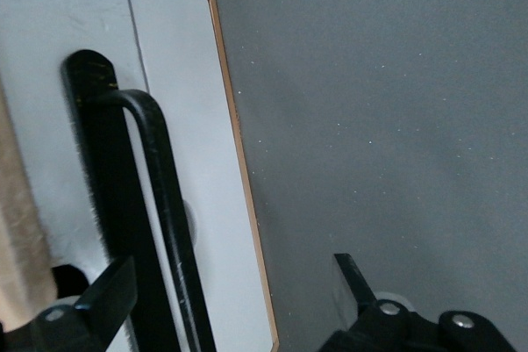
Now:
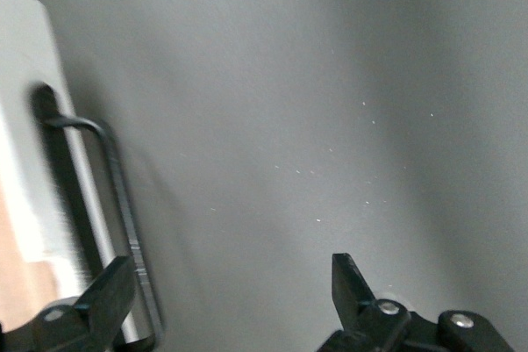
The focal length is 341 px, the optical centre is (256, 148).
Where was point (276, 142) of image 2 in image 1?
out of view
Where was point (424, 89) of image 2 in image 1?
out of view
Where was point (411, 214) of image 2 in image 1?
out of view
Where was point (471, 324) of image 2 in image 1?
on the gripper
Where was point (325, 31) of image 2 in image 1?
out of view
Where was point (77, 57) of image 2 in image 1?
out of view
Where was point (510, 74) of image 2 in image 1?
out of view
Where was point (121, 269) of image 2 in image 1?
on the gripper
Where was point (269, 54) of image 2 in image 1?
out of view
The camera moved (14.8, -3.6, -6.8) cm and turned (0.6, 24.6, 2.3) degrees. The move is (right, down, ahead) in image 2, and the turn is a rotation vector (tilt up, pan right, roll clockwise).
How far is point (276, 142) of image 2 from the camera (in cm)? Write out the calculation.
Match in image 1: out of view, so can't triangulate
Estimated depth ≈ 36.2 cm
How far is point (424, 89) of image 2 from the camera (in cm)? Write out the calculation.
Match in image 1: out of view, so can't triangulate
Estimated depth ≈ 36.0 cm
